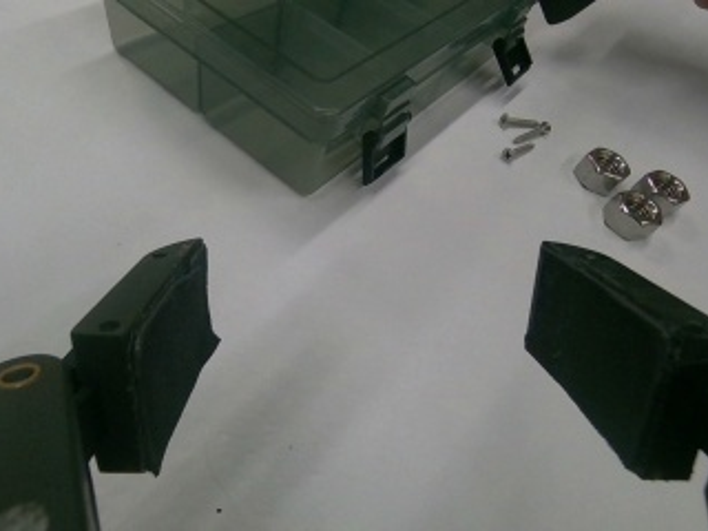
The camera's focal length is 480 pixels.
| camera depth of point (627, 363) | 3.1 inches |
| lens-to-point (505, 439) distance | 6.4 inches |
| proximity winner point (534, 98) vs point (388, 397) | Point (388, 397) |
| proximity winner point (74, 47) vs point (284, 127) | Point (284, 127) |
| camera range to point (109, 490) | 4.9 inches |
